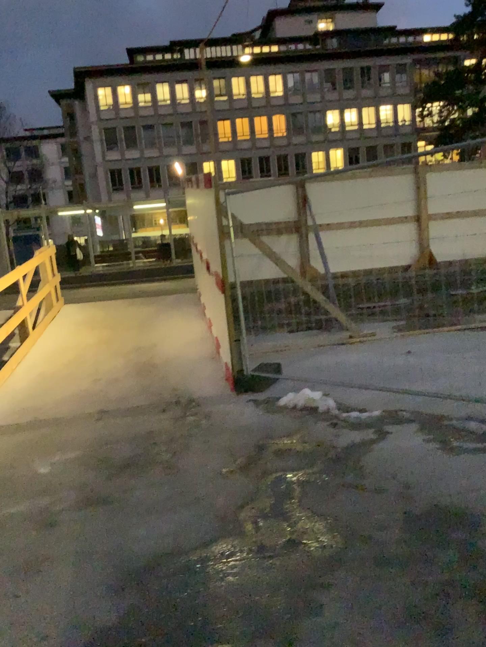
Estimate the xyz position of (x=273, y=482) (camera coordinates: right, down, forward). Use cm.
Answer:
(19, 103, 331)

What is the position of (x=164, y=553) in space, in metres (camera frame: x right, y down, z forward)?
(-0.38, 1.18, 2.66)

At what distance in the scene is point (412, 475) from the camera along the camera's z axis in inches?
126

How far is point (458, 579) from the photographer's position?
2.22 meters

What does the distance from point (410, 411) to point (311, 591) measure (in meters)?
2.26

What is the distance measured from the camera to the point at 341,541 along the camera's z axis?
8.52 ft

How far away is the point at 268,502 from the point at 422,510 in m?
0.84

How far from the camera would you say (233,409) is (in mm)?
4754

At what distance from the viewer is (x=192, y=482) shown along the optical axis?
3.42 m

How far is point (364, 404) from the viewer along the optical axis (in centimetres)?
450

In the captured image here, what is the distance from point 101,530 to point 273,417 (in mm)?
1910

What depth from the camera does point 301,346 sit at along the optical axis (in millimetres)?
4973

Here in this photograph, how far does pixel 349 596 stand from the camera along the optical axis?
2.20m

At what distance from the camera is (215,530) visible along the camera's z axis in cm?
282

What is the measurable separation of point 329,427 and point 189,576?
6.36ft

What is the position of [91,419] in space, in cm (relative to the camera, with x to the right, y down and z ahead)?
(-136, 94, 485)

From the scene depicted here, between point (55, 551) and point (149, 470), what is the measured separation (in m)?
0.98
